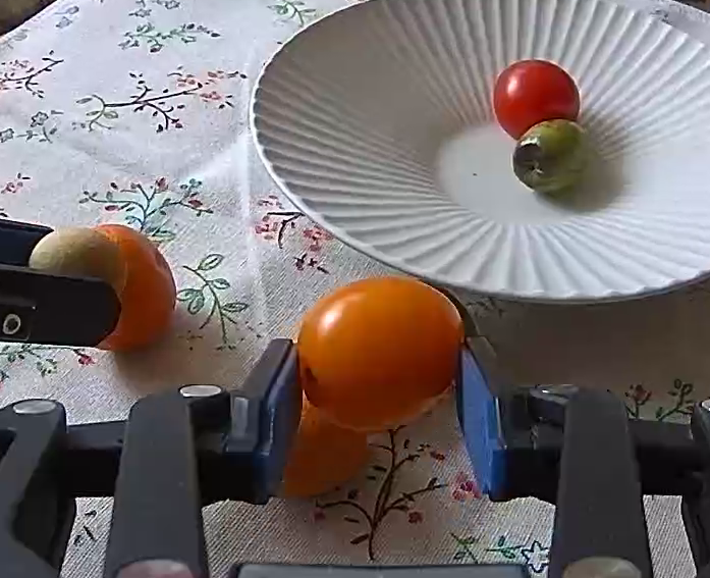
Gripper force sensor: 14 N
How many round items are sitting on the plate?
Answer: Two
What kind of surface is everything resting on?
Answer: A table with a floral cloth
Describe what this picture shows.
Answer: A gripper holds a shiny orange tomato-like fruit above a flower-patterned tablecloth, near a white ridged plate holding a red and a green round fruit, with more orange fruit on the cloth.
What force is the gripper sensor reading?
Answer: 14 N
Estimate the camera's range to the red tomato seen at [537, 96].
Answer: about 29.4 cm
